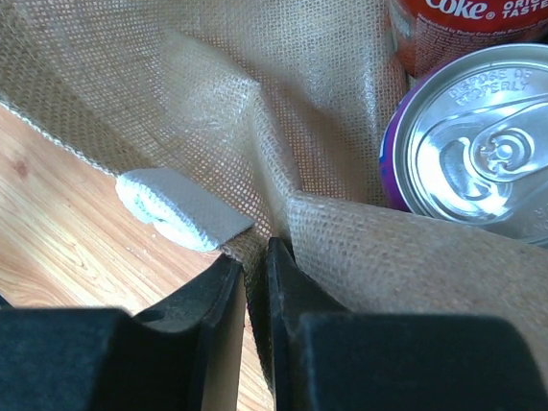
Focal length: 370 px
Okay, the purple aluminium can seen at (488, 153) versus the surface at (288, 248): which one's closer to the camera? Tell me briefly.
The purple aluminium can seen at (488, 153) is closer.
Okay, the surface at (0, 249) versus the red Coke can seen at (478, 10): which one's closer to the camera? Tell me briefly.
The red Coke can seen at (478, 10) is closer.
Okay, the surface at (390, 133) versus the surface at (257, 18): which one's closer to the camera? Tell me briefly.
The surface at (390, 133) is closer.
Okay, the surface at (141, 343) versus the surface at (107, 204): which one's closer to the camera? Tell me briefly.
The surface at (141, 343) is closer.
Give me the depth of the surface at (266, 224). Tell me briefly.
Depth: 0.137 m.
